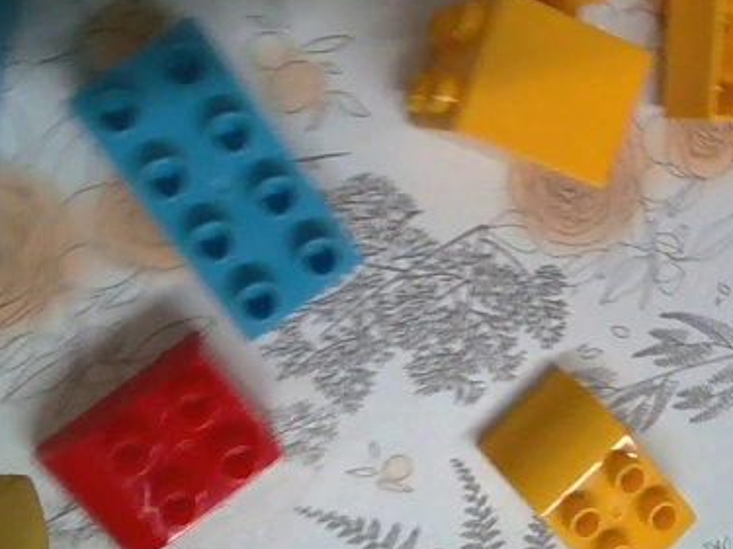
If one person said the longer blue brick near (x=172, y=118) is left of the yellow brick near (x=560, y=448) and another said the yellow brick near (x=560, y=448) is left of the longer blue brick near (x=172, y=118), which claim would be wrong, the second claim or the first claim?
the second claim
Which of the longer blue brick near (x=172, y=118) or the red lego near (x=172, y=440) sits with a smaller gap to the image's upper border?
the longer blue brick
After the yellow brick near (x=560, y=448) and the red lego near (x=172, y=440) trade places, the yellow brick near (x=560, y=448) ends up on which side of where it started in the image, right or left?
left
